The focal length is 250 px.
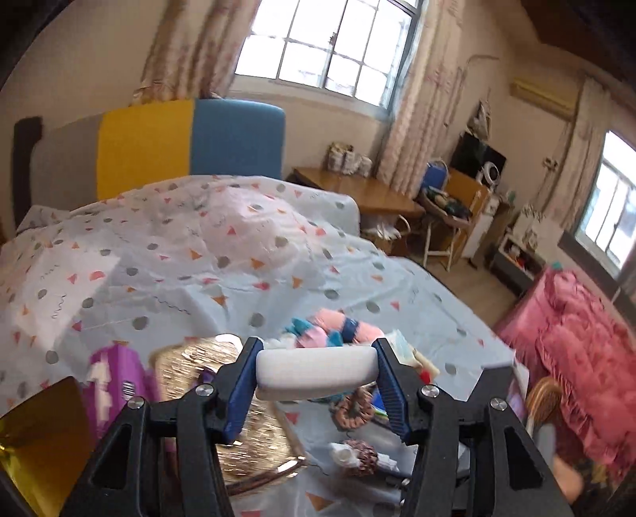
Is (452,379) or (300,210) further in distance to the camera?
(300,210)

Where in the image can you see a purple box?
[115,378]

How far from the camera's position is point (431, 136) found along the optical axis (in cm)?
124.6

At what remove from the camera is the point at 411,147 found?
123.8cm

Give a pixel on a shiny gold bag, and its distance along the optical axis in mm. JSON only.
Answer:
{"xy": [260, 437], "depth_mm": 181}

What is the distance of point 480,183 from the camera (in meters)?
1.62

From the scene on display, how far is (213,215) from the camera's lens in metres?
0.59

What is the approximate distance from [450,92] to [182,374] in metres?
1.88

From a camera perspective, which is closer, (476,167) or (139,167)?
(139,167)

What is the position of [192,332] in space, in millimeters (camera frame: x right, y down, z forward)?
(-204, 90, 359)

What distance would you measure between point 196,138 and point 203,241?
1.522 feet

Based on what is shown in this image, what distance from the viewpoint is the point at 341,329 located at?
0.41 metres

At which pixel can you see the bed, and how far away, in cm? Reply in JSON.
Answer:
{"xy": [417, 294], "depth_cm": 58.4}

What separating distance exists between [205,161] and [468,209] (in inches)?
71.51

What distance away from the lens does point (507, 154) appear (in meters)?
1.78

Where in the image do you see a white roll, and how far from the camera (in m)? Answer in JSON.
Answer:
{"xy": [344, 455], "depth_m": 0.222}

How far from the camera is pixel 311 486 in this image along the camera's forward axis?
0.22 metres

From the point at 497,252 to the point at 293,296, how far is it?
2421 mm

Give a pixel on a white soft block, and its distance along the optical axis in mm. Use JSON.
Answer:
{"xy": [316, 374], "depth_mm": 95}

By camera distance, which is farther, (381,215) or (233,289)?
(381,215)

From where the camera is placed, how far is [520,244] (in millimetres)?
1824

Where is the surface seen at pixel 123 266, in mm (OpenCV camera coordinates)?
(-435, -26, 424)

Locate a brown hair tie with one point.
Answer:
[354, 412]
